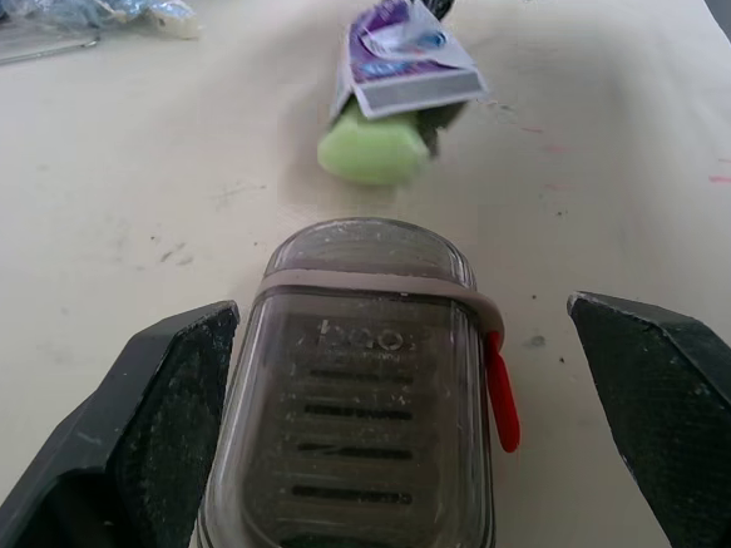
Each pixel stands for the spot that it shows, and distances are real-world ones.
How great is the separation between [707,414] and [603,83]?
308 millimetres

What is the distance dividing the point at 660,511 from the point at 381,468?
53 millimetres

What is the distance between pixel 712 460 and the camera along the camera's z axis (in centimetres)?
6.4

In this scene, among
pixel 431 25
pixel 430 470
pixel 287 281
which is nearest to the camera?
pixel 430 470

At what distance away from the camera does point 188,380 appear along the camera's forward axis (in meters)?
0.075

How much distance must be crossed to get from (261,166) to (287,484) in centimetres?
16.6

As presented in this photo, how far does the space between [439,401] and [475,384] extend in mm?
12

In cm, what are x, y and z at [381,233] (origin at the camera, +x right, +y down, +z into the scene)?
(0.5, -1.2, 15.1)

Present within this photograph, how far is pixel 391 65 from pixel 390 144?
0.042 meters

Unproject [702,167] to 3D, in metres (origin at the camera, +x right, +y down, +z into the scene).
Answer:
(0.175, -0.055, 0.253)

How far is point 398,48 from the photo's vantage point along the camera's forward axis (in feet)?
0.776

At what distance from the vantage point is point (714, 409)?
0.064m

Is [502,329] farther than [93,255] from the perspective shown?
No

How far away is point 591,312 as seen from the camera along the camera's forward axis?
0.096 metres

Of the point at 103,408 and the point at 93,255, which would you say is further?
the point at 93,255

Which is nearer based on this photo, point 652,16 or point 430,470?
point 430,470

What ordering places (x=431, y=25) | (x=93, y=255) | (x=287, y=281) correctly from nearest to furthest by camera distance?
(x=287, y=281) < (x=93, y=255) < (x=431, y=25)

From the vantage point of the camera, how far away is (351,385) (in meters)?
0.119

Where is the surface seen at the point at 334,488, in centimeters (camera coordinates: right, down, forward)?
(-0.6, 4.5, 10.4)

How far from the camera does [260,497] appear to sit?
10.3 centimetres

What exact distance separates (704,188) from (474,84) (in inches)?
4.96

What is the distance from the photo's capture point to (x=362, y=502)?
10.3 centimetres

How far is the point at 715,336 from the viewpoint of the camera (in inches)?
2.86
